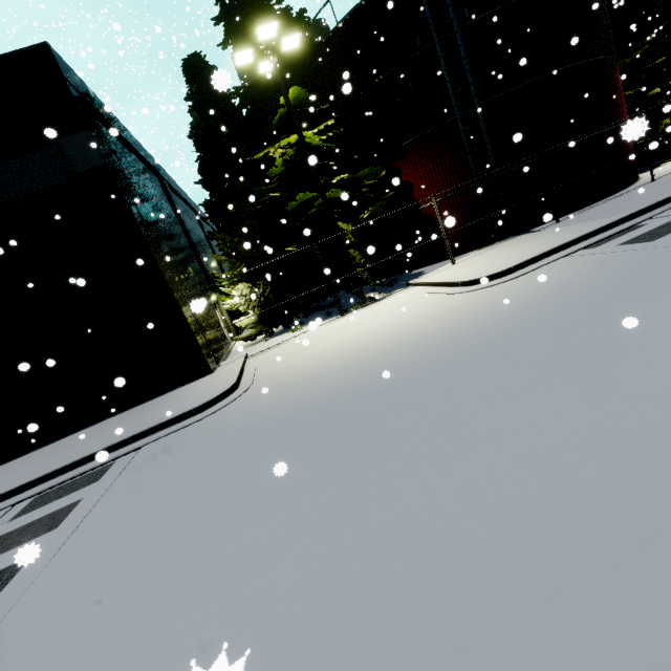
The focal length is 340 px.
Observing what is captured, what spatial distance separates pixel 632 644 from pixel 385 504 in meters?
1.84

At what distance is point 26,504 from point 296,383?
6.39m

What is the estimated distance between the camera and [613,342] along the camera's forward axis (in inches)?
171

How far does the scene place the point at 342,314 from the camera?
1395cm

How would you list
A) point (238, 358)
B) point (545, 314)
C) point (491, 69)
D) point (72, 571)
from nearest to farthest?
point (72, 571), point (545, 314), point (238, 358), point (491, 69)

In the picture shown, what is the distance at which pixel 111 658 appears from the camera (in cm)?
277

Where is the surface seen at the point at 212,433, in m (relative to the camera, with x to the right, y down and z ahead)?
(-2.55, 2.03, 6.96)

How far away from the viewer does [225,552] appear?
3.45 metres

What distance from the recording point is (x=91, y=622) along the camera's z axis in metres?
3.25

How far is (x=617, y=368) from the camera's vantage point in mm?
3793

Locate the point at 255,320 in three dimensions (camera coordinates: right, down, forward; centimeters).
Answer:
(-408, -77, 1706)

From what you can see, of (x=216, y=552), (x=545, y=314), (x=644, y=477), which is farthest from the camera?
(x=545, y=314)

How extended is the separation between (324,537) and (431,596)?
1.15 m

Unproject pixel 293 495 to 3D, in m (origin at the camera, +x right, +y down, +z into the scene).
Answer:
(-0.49, 1.86, 3.91)

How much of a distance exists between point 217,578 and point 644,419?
163 inches

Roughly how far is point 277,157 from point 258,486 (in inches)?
539

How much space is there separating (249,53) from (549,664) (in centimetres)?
1582

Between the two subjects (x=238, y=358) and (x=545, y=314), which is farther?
(x=238, y=358)

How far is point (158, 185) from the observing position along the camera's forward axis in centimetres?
1822

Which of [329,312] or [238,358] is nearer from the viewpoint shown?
[238,358]

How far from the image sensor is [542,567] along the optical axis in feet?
7.12

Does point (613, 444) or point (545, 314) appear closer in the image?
point (613, 444)

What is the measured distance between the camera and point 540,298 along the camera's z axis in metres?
6.96
